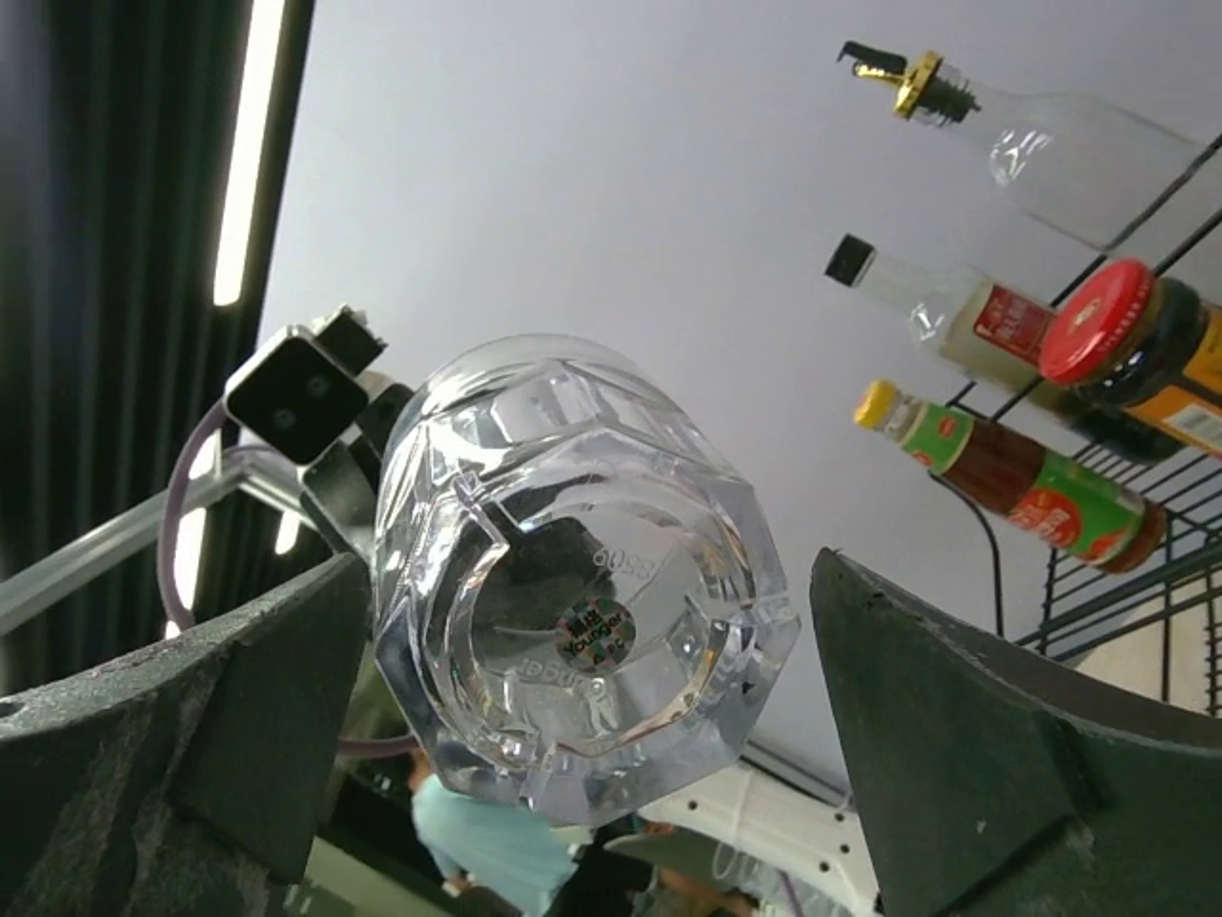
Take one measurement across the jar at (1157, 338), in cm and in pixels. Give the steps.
Real size ≈ 6.1 cm
Edges: (1126, 411), (1180, 284)
Size in the image = √((1180 - 1126)² + (411 - 284)²) = 138 px
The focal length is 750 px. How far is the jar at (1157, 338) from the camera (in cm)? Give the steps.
Distance = focal length × real size / size in the image = 750 × 6.1 / 138 = 33.2 cm
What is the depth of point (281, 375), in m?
0.29
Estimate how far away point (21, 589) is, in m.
0.71
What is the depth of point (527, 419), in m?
0.14
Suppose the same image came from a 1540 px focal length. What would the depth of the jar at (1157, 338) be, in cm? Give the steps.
Distance = focal length × real size / size in the image = 1540 × 6.1 / 138 = 68.1 cm
